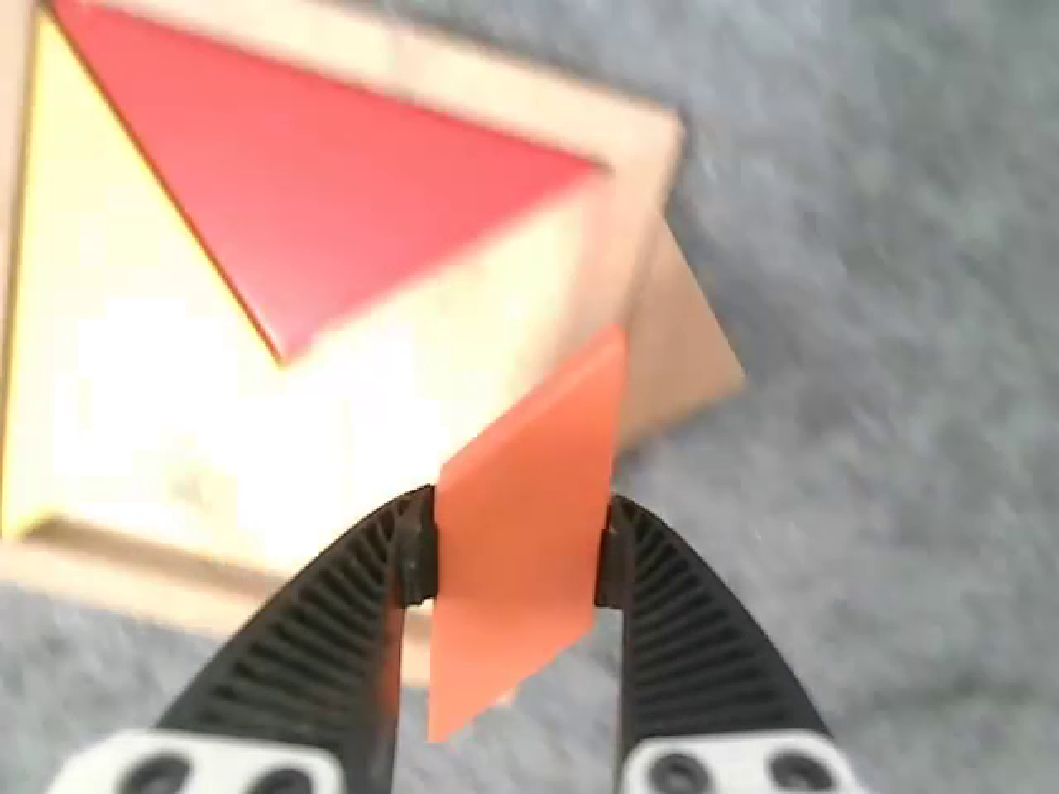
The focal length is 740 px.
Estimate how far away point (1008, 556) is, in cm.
16.3
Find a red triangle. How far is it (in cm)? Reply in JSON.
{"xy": [313, 189], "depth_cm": 13.5}
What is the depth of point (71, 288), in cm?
14.5
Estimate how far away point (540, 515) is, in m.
0.123
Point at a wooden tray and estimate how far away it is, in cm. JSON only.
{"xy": [639, 182], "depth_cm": 13.4}
